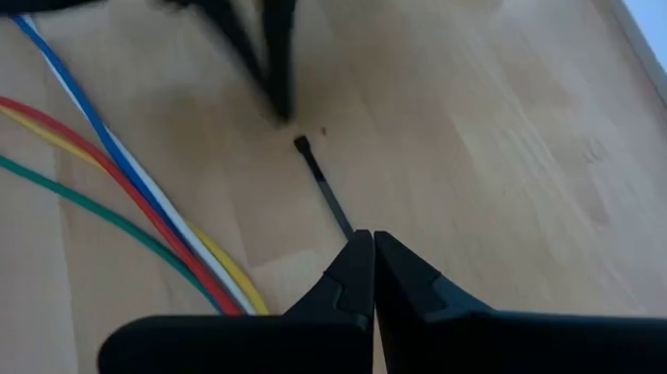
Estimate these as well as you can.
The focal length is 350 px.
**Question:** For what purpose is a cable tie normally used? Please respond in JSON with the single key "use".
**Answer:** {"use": "fastening or bundling items together"}

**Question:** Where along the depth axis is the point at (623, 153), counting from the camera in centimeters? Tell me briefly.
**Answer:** About 19.6 cm from the camera.

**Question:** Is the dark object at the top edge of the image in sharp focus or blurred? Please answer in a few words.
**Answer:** It is blurred.

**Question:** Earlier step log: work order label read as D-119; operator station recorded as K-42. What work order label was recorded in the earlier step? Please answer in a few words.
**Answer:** D-119

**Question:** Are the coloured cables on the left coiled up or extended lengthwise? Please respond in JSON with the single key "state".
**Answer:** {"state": "extended lengthwise"}

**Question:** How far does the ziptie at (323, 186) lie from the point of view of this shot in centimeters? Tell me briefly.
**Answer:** Looks like 19.0 cm.

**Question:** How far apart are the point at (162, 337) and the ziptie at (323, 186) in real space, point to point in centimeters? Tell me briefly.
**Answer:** It comes to 15.6 cm.

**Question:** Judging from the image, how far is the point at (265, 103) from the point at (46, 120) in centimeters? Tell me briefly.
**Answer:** ~12.7 cm

